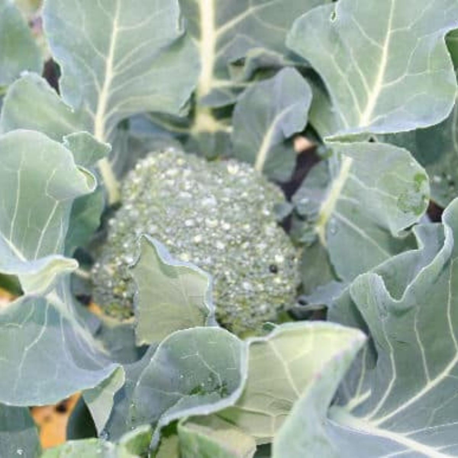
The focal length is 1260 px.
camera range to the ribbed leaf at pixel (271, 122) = 1.04 m
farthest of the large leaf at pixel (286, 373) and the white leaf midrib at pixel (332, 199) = the white leaf midrib
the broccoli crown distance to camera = 0.96 m
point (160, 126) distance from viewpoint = 1.13 m
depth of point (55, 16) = 0.93 m
